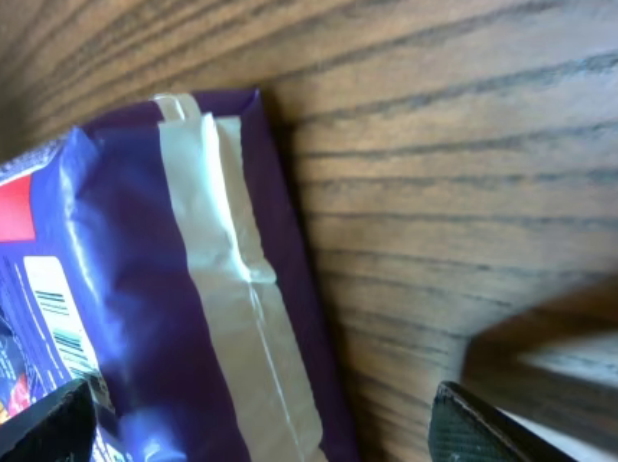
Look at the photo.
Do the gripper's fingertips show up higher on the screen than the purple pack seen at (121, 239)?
No.
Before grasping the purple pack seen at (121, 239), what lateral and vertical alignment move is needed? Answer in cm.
Left: 2.4 centimetres, up: 3.7 centimetres.
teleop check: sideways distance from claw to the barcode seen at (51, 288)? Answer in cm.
Left: 4.2 centimetres.
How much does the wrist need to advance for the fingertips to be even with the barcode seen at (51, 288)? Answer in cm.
About 1.0 centimetres.
